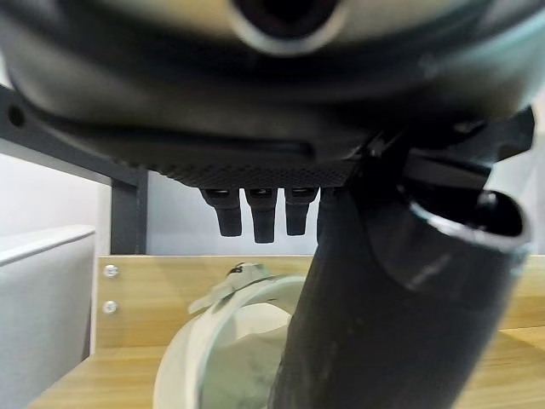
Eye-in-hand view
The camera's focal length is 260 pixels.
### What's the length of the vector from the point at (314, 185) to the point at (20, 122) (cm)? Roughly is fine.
About 14 cm apart.

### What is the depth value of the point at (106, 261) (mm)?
Approximately 264 mm.

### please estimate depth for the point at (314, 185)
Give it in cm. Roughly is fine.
The point at (314, 185) sits about 9 cm away.

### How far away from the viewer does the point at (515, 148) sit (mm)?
Roughly 57 mm.

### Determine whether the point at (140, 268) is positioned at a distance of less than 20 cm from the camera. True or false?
False

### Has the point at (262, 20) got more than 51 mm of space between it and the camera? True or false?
False

